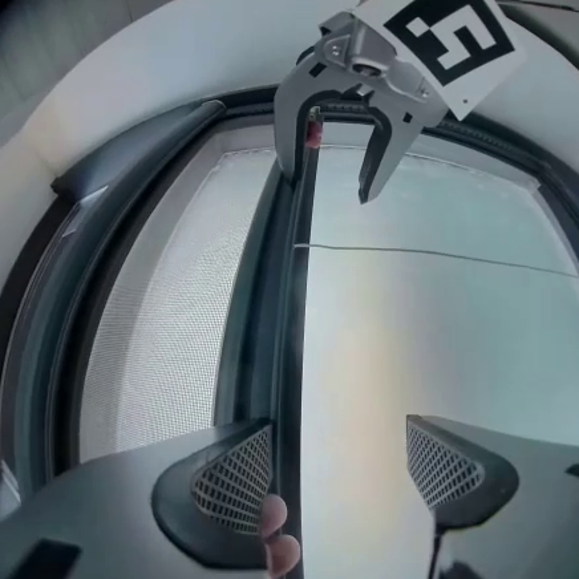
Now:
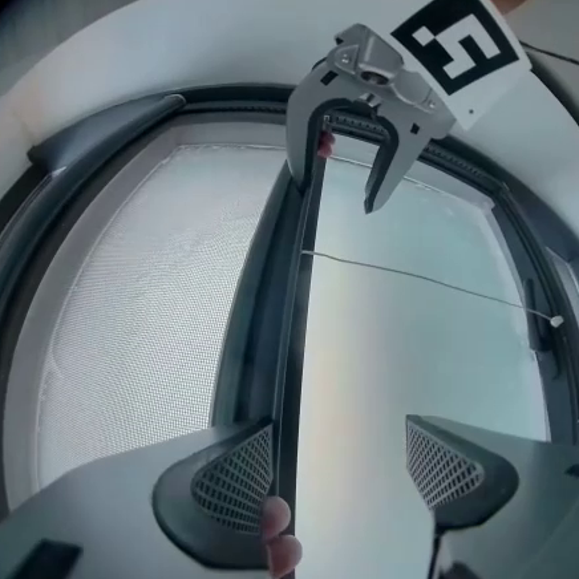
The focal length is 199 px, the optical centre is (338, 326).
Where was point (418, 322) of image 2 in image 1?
[507, 305]
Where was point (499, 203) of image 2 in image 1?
[545, 182]
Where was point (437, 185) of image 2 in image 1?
[483, 168]
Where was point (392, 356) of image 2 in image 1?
[494, 339]
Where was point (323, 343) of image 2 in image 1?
[438, 333]
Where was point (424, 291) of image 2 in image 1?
[505, 275]
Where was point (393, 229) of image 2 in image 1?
[464, 217]
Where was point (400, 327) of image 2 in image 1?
[495, 311]
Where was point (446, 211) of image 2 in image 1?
[499, 194]
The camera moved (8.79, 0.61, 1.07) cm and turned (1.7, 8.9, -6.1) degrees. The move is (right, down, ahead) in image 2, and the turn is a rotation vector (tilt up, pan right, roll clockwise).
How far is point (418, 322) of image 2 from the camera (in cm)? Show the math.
Match in image 1: (507, 305)
Lens distortion: too large to triangulate
Depth by eye ≈ 23.7 cm
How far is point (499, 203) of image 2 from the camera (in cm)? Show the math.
Match in image 1: (545, 182)
Lens distortion: too large to triangulate
Depth by eye ≈ 37.6 cm
